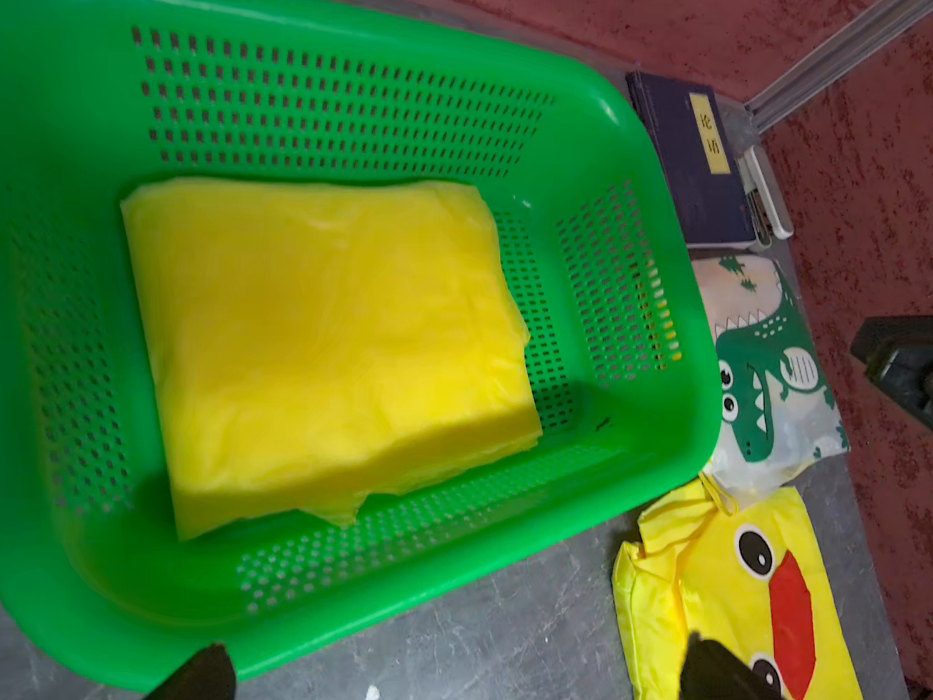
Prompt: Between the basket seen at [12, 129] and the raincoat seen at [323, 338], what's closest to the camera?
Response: basket

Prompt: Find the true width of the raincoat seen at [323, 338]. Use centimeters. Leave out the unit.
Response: 23.0

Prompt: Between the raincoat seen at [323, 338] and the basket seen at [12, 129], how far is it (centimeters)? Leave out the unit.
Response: 14.4

